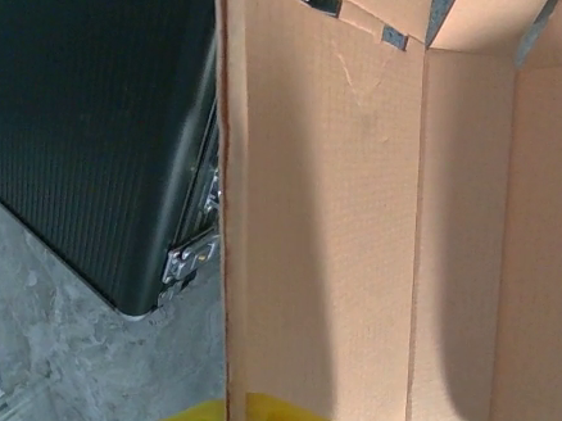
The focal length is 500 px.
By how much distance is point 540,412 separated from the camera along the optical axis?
188 millimetres

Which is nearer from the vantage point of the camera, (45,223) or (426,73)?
(426,73)

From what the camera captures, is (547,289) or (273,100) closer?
(273,100)

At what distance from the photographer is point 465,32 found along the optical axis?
0.170 metres

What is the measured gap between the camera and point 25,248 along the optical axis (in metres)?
0.467

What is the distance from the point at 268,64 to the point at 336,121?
31 millimetres

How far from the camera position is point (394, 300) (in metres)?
0.176

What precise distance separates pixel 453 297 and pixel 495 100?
0.072m

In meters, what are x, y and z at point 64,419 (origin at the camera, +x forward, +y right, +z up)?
(0.592, -0.271, -0.262)

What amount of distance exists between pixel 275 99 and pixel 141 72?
0.102 metres

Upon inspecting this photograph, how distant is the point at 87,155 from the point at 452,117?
0.553 ft

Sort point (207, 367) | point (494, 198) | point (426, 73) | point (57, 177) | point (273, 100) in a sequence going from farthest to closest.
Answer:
1. point (207, 367)
2. point (57, 177)
3. point (494, 198)
4. point (426, 73)
5. point (273, 100)

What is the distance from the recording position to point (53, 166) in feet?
0.872

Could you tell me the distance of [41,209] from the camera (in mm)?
289

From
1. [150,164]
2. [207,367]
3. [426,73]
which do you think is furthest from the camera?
[207,367]

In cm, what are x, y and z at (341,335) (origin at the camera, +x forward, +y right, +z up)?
(15.8, 1.9, -3.9)

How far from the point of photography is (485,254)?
194 mm

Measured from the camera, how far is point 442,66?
17.3 centimetres

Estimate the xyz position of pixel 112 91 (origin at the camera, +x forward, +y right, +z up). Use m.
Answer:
(0.217, -0.075, 0.052)

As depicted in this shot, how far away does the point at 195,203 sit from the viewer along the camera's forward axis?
253 millimetres

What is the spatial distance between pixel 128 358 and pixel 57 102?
274 millimetres

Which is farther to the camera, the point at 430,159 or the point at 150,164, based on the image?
the point at 150,164

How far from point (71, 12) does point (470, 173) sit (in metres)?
0.175
